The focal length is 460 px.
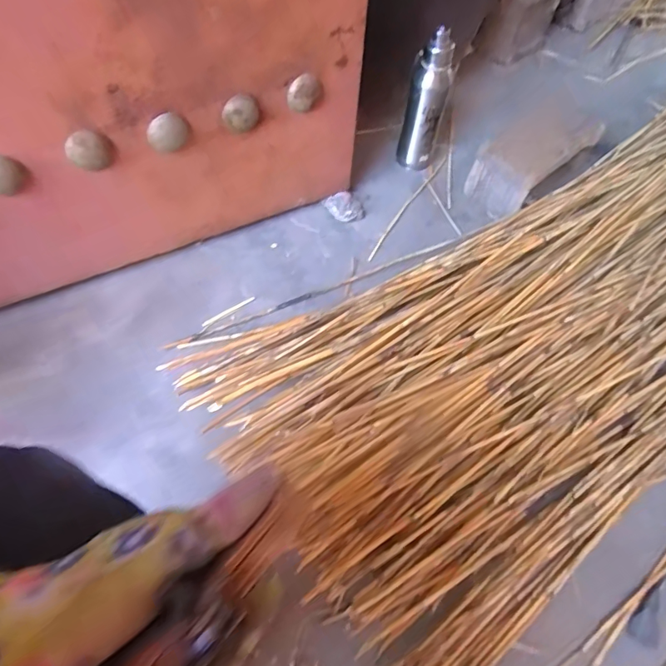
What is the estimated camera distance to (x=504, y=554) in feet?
2.085

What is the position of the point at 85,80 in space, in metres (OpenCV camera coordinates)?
(-0.324, -0.331, 0.607)

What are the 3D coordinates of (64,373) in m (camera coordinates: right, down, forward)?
(-0.471, 0.071, 0.813)

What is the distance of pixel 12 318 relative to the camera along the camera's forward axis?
845mm

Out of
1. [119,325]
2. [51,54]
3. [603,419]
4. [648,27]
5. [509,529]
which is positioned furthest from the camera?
[648,27]

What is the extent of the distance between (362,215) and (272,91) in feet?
1.099

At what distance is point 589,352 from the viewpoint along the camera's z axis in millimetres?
753

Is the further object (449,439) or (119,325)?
(119,325)

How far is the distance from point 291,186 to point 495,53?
32.67 inches

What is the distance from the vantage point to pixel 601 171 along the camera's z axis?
0.996 meters

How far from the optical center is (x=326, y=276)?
0.907m

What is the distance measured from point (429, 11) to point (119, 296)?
81.6 centimetres

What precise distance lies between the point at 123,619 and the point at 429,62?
3.217 ft

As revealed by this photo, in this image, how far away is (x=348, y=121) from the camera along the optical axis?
0.849 m

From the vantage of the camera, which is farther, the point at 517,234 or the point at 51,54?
the point at 517,234

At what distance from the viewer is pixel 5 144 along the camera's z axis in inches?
24.42

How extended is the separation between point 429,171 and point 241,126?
499mm

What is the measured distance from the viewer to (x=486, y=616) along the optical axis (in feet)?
1.983

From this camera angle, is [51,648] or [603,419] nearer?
[51,648]

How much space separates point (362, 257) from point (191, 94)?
16.48 inches

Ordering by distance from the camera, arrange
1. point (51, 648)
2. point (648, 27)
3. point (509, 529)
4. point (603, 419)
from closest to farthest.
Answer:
point (51, 648) → point (509, 529) → point (603, 419) → point (648, 27)

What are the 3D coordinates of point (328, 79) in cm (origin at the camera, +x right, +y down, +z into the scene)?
(-0.8, -41.6, 76.0)

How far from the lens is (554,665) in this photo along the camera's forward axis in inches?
23.50
